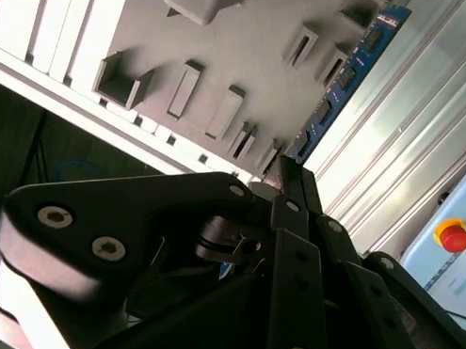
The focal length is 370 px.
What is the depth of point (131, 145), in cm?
41.6
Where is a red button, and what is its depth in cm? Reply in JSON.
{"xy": [455, 238], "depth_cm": 38.9}
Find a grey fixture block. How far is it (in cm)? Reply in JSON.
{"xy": [233, 99], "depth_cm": 36.7}
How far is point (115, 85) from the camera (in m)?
0.363
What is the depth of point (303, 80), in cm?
36.3
